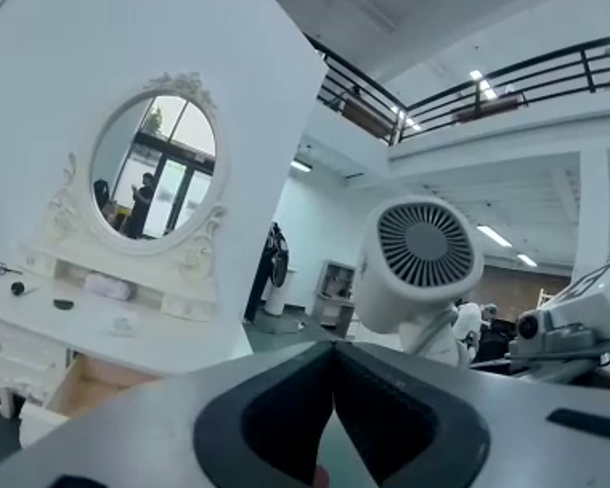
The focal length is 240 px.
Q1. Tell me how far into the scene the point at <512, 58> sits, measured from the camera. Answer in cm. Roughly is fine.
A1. approx. 266 cm

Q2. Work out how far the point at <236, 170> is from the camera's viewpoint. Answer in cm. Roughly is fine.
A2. approx. 93 cm

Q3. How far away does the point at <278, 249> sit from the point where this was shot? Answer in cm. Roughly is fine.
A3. approx. 325 cm

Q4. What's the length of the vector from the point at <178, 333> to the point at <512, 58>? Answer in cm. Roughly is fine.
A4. approx. 568 cm

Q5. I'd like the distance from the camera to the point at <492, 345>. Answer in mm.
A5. approx. 2142 mm

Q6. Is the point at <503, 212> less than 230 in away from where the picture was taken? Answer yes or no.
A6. yes

